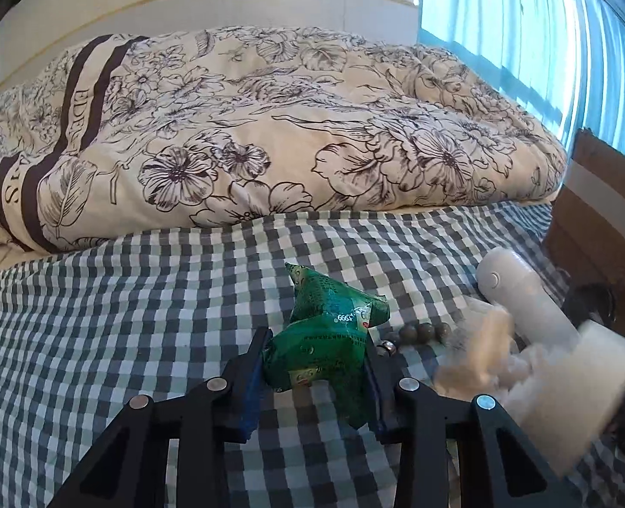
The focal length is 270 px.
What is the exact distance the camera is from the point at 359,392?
96mm

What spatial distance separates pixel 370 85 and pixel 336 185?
0.921 feet

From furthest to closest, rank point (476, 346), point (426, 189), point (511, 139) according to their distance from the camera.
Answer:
point (511, 139) → point (426, 189) → point (476, 346)

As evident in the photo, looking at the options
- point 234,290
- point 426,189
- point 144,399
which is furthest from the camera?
point 426,189

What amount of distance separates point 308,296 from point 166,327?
10.3 centimetres

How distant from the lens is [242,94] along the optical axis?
0.36 m

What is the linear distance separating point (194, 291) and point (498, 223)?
317 millimetres

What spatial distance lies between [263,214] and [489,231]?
0.777ft

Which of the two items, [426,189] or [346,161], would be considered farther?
[426,189]

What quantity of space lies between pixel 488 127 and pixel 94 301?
1.733 ft

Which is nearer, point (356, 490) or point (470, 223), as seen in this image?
point (356, 490)

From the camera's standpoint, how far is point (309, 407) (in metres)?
0.11

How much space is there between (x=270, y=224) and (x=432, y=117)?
267 mm

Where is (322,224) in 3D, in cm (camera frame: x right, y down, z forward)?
(0.8, -2.5, 22.5)

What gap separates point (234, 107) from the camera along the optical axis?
0.986ft

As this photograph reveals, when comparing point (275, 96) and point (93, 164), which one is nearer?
point (93, 164)

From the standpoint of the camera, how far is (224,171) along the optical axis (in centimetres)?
21.0

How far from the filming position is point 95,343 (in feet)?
0.42

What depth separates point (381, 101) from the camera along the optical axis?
13.22 inches

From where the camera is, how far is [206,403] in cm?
6.5

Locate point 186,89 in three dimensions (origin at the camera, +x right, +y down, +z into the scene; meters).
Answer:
(-0.226, -0.301, 0.375)

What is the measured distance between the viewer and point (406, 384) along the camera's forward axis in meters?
0.07

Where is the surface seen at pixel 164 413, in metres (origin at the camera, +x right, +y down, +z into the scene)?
(-0.045, 0.048, 0.061)
